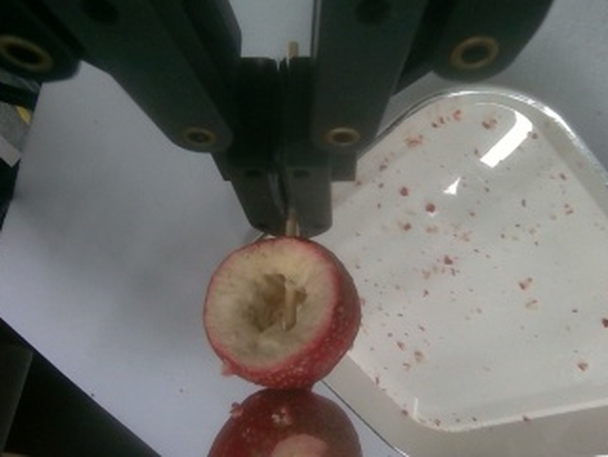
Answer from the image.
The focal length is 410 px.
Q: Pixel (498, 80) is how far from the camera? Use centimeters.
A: 11.7 cm
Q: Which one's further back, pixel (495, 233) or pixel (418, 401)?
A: pixel (418, 401)
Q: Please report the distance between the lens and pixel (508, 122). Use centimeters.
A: 12.0 cm
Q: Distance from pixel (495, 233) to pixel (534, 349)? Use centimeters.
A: 5.5 cm
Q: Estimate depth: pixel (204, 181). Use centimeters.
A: 19.5 cm
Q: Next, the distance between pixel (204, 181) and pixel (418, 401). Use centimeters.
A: 15.1 cm
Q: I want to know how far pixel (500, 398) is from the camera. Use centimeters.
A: 17.8 cm
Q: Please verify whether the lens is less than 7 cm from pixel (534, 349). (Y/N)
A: N
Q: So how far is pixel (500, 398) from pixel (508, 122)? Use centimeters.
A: 12.6 cm
